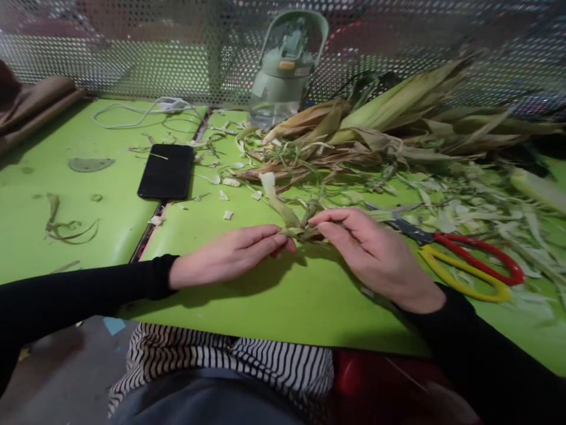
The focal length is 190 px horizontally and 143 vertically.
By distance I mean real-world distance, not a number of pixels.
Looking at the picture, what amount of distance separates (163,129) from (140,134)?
5.3 cm

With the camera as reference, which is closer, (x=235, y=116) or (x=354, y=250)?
(x=354, y=250)

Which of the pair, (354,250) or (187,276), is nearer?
(187,276)

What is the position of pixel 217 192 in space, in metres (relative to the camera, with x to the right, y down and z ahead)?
(-0.110, -0.044, 0.299)

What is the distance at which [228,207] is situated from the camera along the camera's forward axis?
0.287 metres

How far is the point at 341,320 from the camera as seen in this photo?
0.807 feet

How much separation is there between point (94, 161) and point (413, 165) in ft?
2.027

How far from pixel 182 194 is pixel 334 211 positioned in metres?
0.224

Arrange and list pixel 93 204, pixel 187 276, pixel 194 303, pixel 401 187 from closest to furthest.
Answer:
pixel 187 276
pixel 194 303
pixel 93 204
pixel 401 187

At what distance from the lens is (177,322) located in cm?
18.9

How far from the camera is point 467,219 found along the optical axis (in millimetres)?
395

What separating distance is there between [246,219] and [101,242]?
213mm

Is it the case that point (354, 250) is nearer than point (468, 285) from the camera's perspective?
Yes

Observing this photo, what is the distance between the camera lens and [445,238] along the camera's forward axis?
1.163 feet

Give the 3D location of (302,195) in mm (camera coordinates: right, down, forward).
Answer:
(28, -38, 346)

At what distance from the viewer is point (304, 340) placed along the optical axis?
23.0 centimetres

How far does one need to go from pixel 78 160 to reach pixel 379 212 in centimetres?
49.5

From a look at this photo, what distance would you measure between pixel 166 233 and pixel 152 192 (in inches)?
3.88

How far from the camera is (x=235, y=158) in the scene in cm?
35.9

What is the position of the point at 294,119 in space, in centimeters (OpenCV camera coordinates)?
(1.6, -22.3, 35.7)

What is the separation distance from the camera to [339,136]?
381 millimetres

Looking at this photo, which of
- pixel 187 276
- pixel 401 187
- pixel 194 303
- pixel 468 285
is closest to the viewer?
pixel 187 276

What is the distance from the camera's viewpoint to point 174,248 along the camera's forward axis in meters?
0.225
